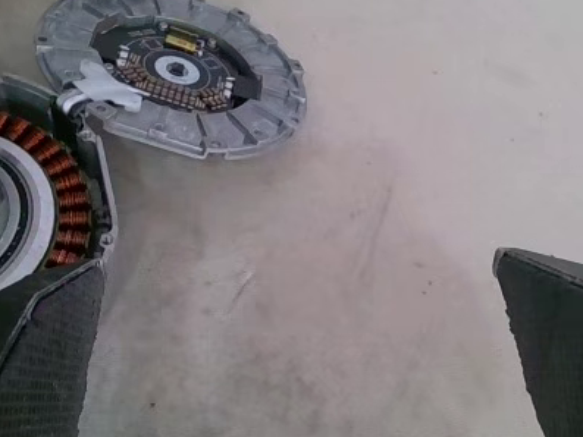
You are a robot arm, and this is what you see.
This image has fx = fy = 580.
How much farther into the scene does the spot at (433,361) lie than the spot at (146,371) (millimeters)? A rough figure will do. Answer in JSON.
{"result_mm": 22}
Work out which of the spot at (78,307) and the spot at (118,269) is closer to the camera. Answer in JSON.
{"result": "spot at (78,307)"}
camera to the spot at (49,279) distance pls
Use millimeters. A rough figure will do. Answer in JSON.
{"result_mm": 81}
